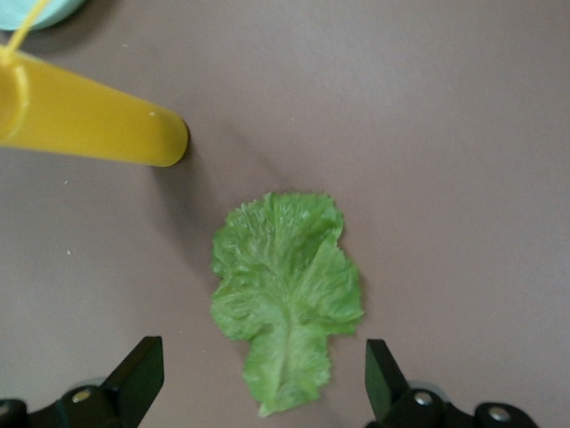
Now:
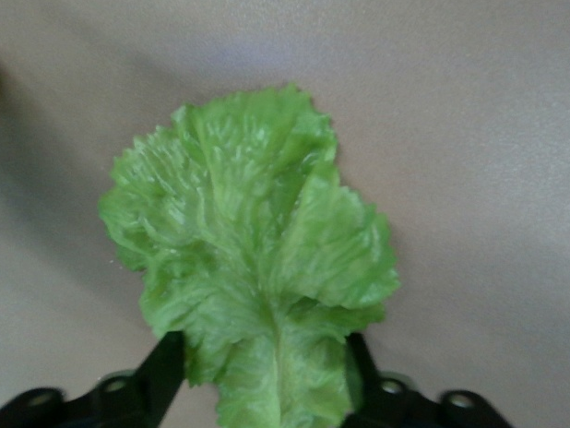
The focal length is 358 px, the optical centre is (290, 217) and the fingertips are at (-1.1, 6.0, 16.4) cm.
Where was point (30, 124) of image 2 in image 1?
[198, 178]
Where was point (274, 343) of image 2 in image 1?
[286, 334]
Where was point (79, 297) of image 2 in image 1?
[188, 276]
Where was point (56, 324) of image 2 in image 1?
[171, 288]
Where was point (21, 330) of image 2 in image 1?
[156, 287]
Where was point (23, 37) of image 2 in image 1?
[211, 136]
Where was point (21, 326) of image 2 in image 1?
[156, 285]
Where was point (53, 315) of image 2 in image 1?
[171, 282]
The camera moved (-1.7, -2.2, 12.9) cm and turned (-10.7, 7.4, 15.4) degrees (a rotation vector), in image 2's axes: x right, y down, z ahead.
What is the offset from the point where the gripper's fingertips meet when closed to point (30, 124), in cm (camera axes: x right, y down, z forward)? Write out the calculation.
In image 1: (198, 178)
Lens distortion: small
With the camera's turn undone = (198, 178) rotated by (10.7, -7.4, -15.4) degrees = (126, 140)
Shift in x = 126 - 30 = 96 px
Pixels from centre = 126 - 290 = -164 px
Depth = (focal length * move right - pixels from centre * move ahead) / shift = (358 * (-1.7) - (-164) * 12.9) / 96 = (-608.6 - (-2115.6)) / 96 = 1507 / 96 = 15.7 cm
Right of the camera: about -11.6 cm
Down from the camera: about -4.1 cm
From the fingertips = (right, down, depth) - fingertips = (-11.6, -4.1, 15.7) - (-1.1, 6.0, 16.4) = (-10.5, -10.1, -0.7) cm
If I closed now, would that point be between the fingertips? no
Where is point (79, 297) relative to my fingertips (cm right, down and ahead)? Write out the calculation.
In image 1: (188, 276)
Lens distortion: small
With the camera's turn undone = (188, 276) rotated by (10.7, -7.4, -15.4) degrees = (150, 242)
Shift in x = 150 - 79 = 71 px
Pixels from centre = 150 - 290 = -140 px
Depth = (focal length * move right - pixels from centre * move ahead) / shift = (358 * (-1.7) - (-140) * 12.9) / 71 = (-608.6 - (-1806)) / 71 = 1197.4 / 71 = 16.9 cm
Right of the camera = (x - centre x) * depth / focal length = (79 - 290) * 16.9 / 358 = -10.0 cm
Down from the camera = (y - centre y) * depth / focal length = (297 - 217) * 16.9 / 358 = 3.8 cm
From the fingertips = (right, down, depth) - fingertips = (-10.0, 3.8, 16.9) - (-1.1, 6.0, 16.4) = (-8.9, -2.2, 0.5) cm
If I closed now, would that point be between the fingertips? no
